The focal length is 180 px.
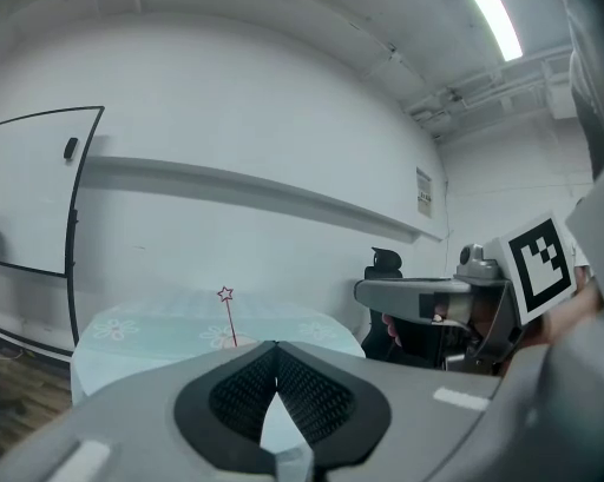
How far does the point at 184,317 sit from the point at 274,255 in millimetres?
735

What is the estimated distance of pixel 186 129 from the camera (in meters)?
0.819

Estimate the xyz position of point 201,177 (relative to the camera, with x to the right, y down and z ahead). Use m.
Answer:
(-0.624, -0.417, 0.991)

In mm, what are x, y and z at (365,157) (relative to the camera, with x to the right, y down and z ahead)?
(565, -739, 1502)

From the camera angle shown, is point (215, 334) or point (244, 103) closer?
point (215, 334)

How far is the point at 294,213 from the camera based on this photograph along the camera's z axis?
130.2 cm

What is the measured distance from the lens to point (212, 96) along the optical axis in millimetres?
891

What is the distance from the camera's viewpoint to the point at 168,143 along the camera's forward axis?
76.7 centimetres

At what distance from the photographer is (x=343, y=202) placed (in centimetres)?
135.9

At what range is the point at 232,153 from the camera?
0.952 m

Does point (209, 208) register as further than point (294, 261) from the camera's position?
No

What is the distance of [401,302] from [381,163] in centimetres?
181.1

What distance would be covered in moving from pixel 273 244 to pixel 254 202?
0.318 metres

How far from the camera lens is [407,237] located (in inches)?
79.94

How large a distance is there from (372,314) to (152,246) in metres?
1.491

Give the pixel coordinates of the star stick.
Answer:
(227, 295)

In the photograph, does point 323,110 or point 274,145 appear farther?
point 323,110

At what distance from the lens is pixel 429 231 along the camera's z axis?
204.0cm
